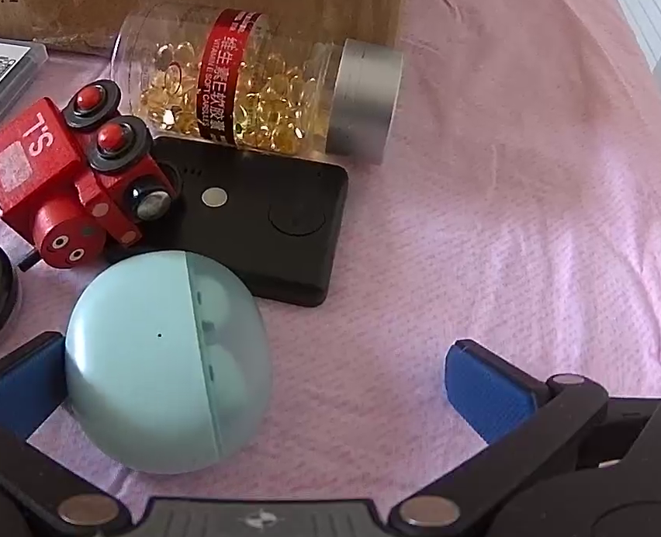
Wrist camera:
Depth of point 598,1 from the viewer? No need to be exact. Spell it out.
Answer:
twelve inches
If I'm looking through this camera, how far away is point 282,268? No need to be exact. Spell it out.
Answer:
six inches
I'd like the distance from the camera to point 143,143. No need to be exact. Spell it out.
Answer:
six inches
I want to know how far point 379,347 is from the camera. No need to be exact. Spell it out.
Answer:
six inches
Tell me which of point 32,92 and point 40,299 is more distant from the lens.
Answer:
point 32,92
From where this photo was taken, how far away is point 648,209? No need to be exact. Spell it out.
Answer:
eight inches
